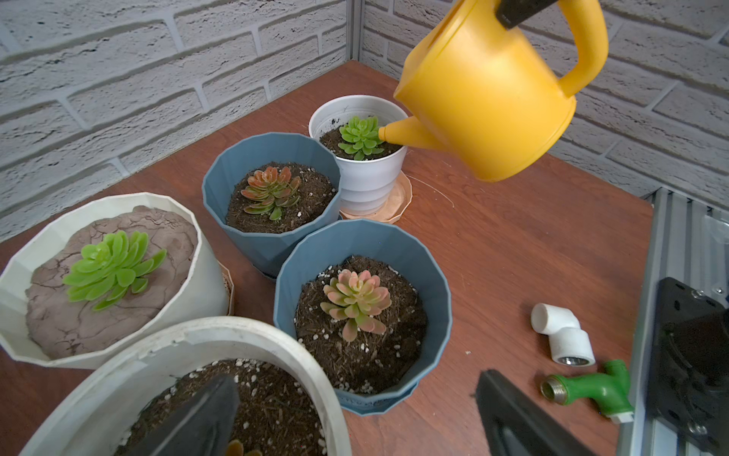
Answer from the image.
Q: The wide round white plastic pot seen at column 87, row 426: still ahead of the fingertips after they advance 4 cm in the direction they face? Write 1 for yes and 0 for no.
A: 0
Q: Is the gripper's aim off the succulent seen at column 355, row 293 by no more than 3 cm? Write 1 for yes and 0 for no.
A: 0
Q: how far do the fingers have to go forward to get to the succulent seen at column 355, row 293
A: 4.7 in
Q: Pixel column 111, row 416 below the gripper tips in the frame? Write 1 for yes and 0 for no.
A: 1
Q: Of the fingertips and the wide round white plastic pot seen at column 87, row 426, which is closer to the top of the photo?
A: the fingertips
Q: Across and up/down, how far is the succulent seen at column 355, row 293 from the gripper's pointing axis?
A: 0.1 in left; 2.3 in down
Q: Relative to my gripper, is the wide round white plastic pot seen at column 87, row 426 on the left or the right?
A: left
